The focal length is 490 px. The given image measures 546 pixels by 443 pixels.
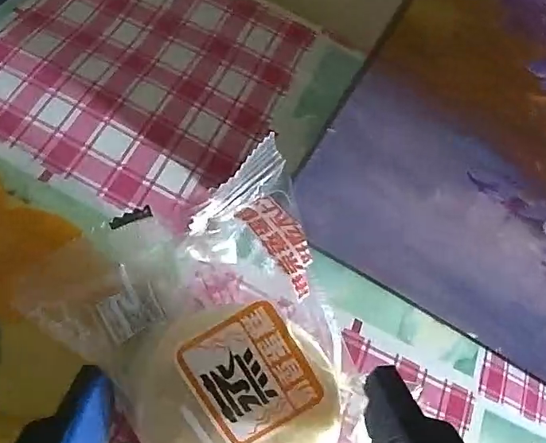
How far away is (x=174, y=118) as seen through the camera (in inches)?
7.29

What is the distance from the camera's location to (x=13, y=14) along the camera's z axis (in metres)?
0.182

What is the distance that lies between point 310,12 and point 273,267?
0.161 metres

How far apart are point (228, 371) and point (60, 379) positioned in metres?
0.062

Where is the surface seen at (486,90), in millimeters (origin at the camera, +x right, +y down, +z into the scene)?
(59, -37, 123)

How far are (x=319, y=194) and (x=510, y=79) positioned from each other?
7.3 centimetres

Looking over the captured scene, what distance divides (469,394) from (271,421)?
4.32 inches

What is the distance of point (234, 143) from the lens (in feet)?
0.620

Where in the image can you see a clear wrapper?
(245, 404)

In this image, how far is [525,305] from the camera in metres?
0.166

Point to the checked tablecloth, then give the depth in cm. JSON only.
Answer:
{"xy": [110, 86], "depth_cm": 18.2}

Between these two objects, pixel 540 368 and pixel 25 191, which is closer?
pixel 25 191

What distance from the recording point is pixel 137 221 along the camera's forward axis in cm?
11.9

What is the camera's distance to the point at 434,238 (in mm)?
160

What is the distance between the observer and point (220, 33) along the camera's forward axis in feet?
0.687

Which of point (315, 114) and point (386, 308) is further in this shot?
point (315, 114)

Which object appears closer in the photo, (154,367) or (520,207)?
(154,367)

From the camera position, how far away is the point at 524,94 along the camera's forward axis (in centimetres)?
12.0

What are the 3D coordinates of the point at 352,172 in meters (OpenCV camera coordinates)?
(0.025, -0.015, 0.154)
